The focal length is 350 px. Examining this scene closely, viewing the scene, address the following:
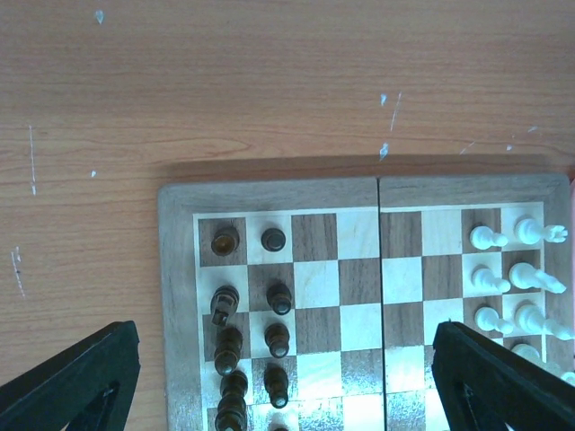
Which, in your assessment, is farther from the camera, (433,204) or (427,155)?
(427,155)

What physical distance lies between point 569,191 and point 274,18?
24.4 cm

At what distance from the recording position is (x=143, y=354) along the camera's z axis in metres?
0.24

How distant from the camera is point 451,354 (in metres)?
0.09

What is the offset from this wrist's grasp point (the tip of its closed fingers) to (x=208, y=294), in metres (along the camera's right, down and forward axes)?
(-0.049, 0.015, 0.128)

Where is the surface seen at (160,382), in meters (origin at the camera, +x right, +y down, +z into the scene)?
(-0.087, 0.117, 0.246)

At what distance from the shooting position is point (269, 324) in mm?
227

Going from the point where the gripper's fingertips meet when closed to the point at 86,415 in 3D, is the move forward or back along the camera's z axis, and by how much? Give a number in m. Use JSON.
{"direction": "back", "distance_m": 0.018}

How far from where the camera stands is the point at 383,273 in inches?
9.23

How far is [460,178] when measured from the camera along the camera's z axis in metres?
0.24

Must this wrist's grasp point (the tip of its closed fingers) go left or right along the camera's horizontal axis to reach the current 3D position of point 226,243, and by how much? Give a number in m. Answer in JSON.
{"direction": "left", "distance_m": 0.032}

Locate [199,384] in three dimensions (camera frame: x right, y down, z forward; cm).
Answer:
(-5.4, 10.7, 22.4)

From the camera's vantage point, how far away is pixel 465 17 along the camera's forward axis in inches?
10.37

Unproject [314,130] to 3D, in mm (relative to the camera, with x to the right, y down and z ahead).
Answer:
(22, -62, 253)

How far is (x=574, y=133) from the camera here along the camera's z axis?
274mm

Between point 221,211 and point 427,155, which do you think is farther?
point 427,155

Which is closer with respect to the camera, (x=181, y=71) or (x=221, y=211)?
(x=221, y=211)

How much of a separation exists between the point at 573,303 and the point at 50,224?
37.2cm

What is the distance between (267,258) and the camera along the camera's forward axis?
0.23 metres

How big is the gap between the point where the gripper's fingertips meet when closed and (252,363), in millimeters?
146

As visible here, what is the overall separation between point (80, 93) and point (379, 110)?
0.689 feet

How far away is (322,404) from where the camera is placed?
0.760 feet

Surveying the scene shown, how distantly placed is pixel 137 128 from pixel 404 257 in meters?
0.20

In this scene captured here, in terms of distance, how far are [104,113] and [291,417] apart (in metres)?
0.24

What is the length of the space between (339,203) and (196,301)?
0.11 m
